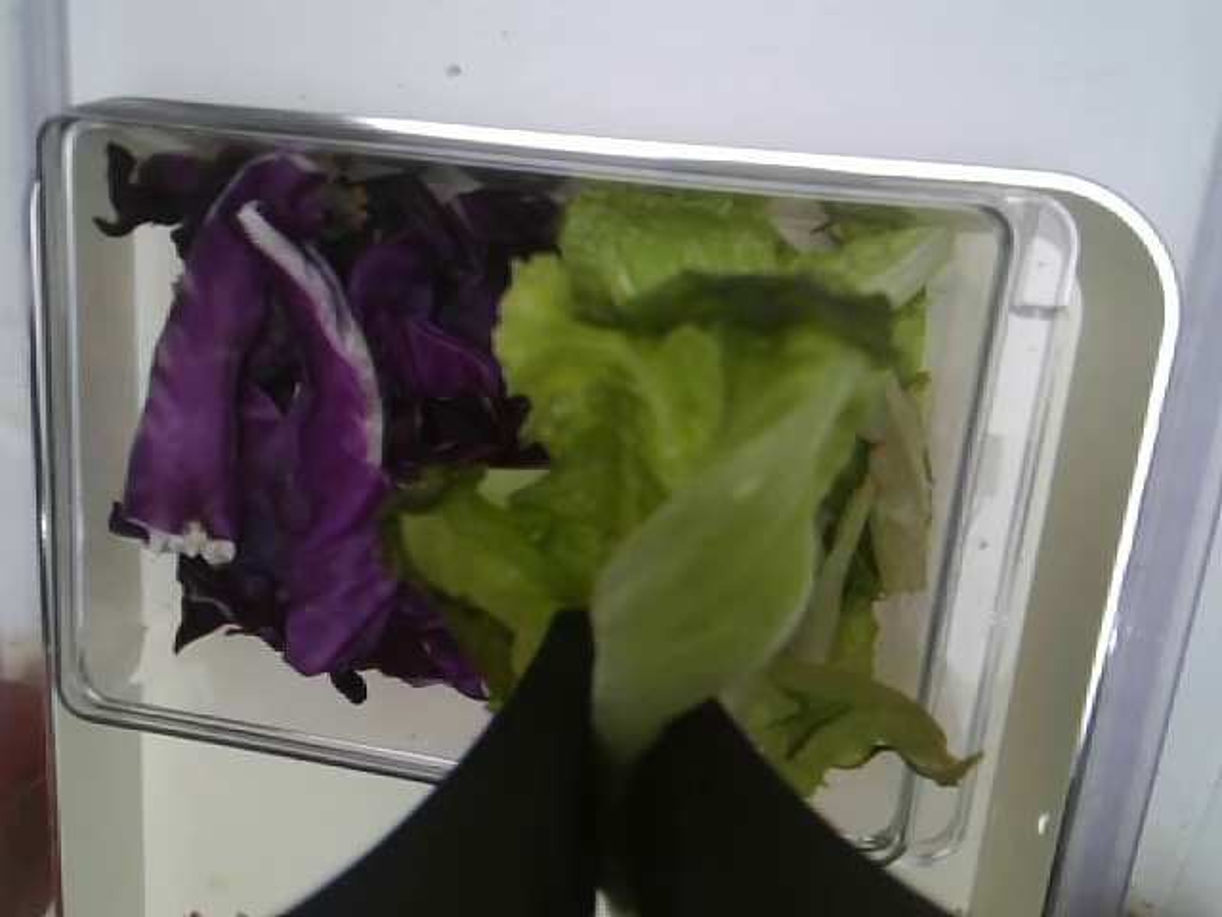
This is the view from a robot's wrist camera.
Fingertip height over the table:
11.6cm.
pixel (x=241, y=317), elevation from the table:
3.0cm.
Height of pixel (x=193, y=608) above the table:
2.2cm.
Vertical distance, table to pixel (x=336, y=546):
3.3cm.
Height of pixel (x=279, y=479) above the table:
2.4cm.
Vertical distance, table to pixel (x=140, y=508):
3.6cm.
